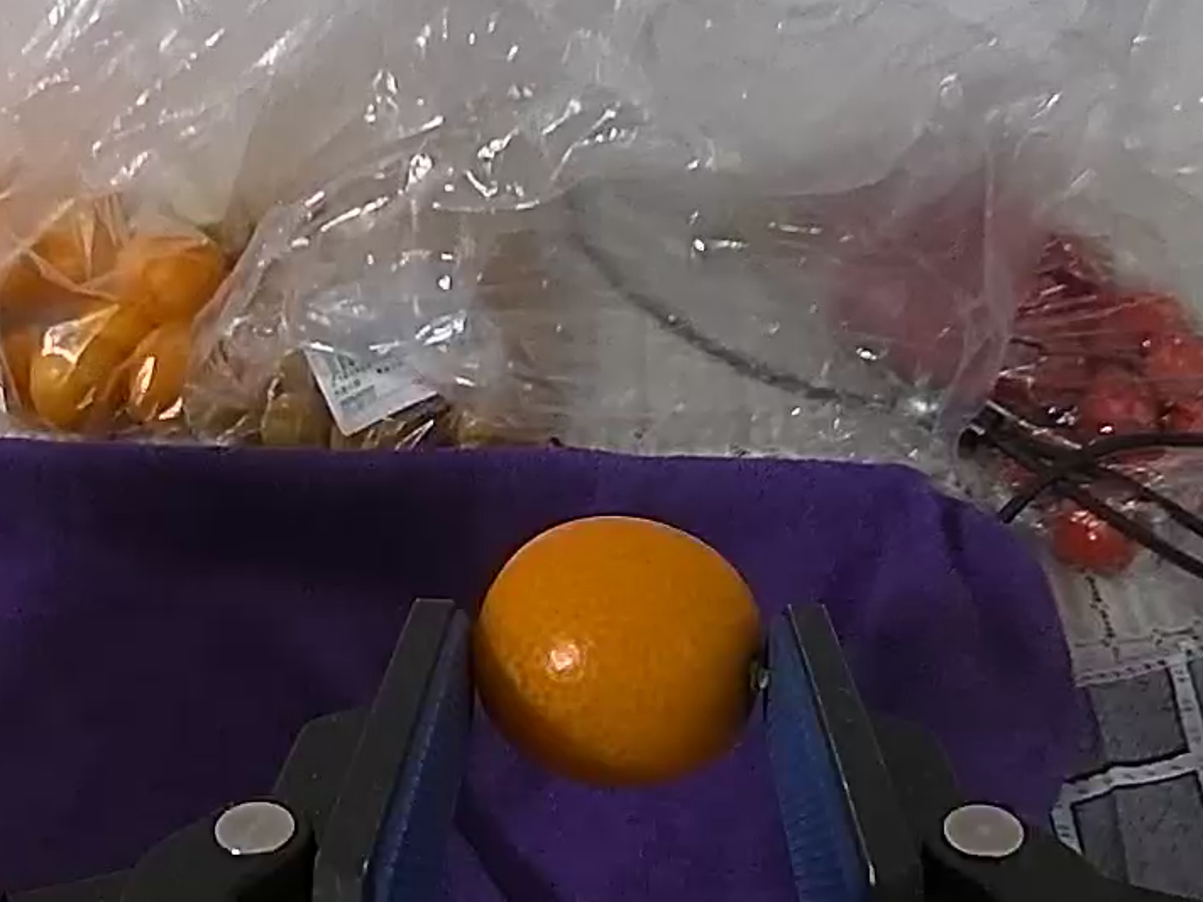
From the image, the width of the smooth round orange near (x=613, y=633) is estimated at 3cm.
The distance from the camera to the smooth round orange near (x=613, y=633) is 11cm.
